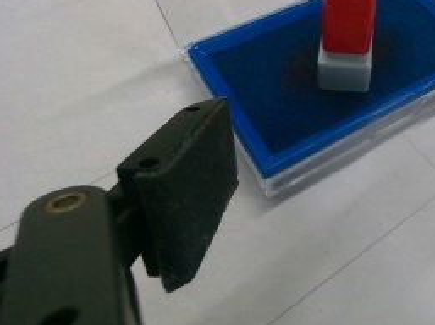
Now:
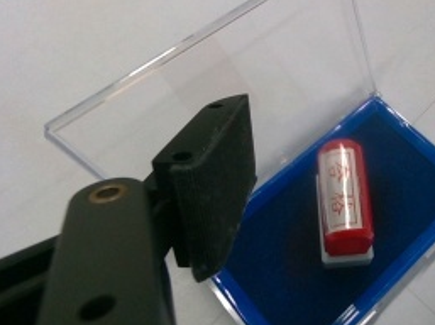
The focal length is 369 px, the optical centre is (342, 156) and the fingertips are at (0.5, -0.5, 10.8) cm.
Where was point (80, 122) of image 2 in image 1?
out of view
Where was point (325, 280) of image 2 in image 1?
[318, 98]
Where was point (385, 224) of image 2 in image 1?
[389, 64]
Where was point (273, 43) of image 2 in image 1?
out of view
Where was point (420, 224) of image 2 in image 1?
[425, 70]
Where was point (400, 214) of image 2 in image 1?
[406, 59]
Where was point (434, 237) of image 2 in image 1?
out of view
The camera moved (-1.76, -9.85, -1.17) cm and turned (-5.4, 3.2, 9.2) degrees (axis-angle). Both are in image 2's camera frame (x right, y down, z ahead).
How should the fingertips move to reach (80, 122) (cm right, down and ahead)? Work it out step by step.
Same point in image 1: out of view, so can't triangulate
Estimated depth ~ 13.6 cm
Right of the camera ~ -9.8 cm
Down from the camera ~ -1.2 cm
From the fingertips = (right, down, depth) - fingertips = (-9.8, -1.2, 13.6) - (0.5, -0.5, 10.8) = (-10.3, -0.7, 2.8) cm
Between the fingers? no
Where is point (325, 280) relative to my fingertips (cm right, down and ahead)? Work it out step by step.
Same point in image 1: (318, 98)
Lens distortion: small
Corrected for the turn = (318, 98) rotated by (5.4, -3.2, -9.2) degrees = (285, 68)
Shift in y = 68 - 280 = -212 px
Pixels from centre = 68 - 156 = -88 px
Depth = (focal length * move down - pixels from centre * move ahead) / shift = (369 * (-9.85) - (-88) * (-1.17)) / (-212) = (-3634.65 - 102.96) / (-212) = -3737.61 / (-212) = 17.6 cm
Right of the camera = (x - centre x) * depth / focal length = (325 - 342) * 17.6 / 369 = -0.8 cm
Down from the camera = (y - centre y) * depth / focal length = (280 - 156) * 17.6 / 369 = 5.9 cm
From the fingertips = (right, down, depth) - fingertips = (-0.8, 5.9, 17.6) - (0.5, -0.5, 10.8) = (-1.3, 6.4, 6.8) cm
Between the fingers? no
